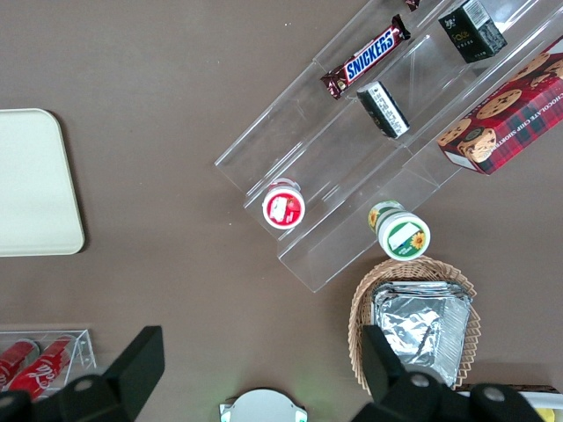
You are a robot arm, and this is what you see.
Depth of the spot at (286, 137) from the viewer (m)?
About 0.568 m from the camera.
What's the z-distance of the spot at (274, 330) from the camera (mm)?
I'd estimate 672 mm.
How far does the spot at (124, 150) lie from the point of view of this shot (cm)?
The camera is 57.8 cm from the spot at (124, 150).
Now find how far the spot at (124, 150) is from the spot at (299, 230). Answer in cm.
About 31.7 cm apart.
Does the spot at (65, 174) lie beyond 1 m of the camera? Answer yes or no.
No
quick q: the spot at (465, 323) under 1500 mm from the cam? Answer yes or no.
Yes
